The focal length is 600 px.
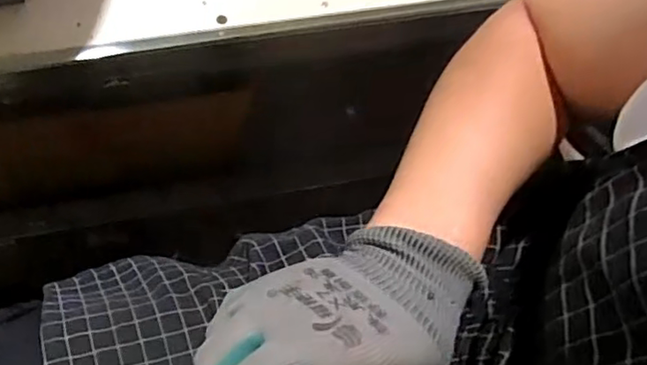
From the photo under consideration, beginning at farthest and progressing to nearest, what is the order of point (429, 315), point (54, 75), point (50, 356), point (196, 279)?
point (54, 75), point (196, 279), point (50, 356), point (429, 315)

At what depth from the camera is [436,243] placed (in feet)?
1.054

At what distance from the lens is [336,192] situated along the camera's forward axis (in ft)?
3.274

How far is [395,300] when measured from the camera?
0.963 feet

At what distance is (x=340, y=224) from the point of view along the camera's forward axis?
48.0 cm

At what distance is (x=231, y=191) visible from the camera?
37.54 inches

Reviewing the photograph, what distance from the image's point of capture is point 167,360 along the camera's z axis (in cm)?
36.7

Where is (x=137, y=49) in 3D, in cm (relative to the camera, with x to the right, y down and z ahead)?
(-15.9, -11.4, 49.6)

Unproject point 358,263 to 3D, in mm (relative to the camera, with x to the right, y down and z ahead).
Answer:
(15, 41, 311)

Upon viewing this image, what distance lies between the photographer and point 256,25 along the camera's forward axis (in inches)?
21.08

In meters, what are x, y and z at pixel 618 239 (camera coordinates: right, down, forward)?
(0.118, 0.025, 0.285)

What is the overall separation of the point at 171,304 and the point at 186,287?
0.75 inches

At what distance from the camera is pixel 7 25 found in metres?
0.462

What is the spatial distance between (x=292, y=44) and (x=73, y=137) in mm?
378

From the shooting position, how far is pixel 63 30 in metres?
0.481

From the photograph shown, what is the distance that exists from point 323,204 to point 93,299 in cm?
61.5

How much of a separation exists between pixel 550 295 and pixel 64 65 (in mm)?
398

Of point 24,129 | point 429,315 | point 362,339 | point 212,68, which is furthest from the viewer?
point 24,129

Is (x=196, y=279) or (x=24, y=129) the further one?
(x=24, y=129)

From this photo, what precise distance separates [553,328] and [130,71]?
392 mm

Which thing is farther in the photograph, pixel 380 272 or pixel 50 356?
pixel 50 356

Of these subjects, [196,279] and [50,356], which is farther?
[196,279]

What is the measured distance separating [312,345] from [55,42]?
1.175ft
